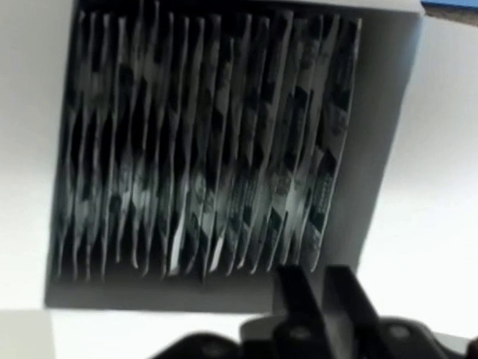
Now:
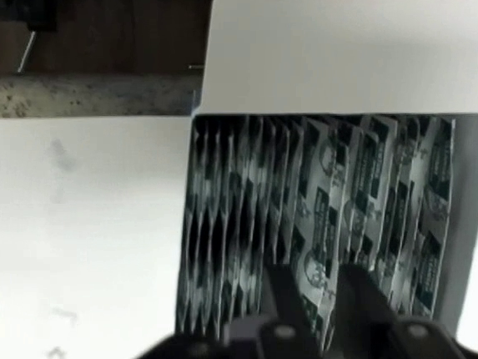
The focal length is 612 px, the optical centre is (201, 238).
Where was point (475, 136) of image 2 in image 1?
[391, 40]
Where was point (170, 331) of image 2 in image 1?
[45, 244]
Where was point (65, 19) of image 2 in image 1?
out of view
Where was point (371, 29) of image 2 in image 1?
out of view
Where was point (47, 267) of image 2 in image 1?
out of view
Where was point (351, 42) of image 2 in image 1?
out of view
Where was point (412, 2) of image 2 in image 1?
out of view
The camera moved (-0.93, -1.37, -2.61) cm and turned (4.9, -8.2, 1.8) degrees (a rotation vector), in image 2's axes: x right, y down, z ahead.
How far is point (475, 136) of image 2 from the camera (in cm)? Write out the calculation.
Match in image 1: (391, 40)
Lens distortion: small
Corrected for the turn = (391, 40) rotated by (-4.9, 8.2, -1.8) degrees = (480, 80)
Shift in y = 80 - 136 = -56 px
Pixels from centre = 80 - 238 = -158 px
Depth = (focal length × move down - pixels from centre × move ahead) / shift = (612 × (-1.37) - (-158) × (-2.61)) / (-56) = (-838.44 - 412.38) / (-56) = -1250.82 / (-56) = 22.3 cm
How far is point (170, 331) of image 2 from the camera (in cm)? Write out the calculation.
Match in image 1: (45, 244)
Lens distortion: small
Corrected for the turn = (45, 244) rotated by (-4.9, 8.2, -1.8) degrees = (136, 299)
Shift in x = 136 - 170 = -34 px
Pixels from centre = 136 - 201 = -65 px
Depth = (focal length × move right - pixels from centre × move ahead) / shift = (612 × (-0.93) - (-65) × (-2.61)) / (-34) = (-569.16 - 169.65) / (-34) = -738.81 / (-34) = 21.7 cm
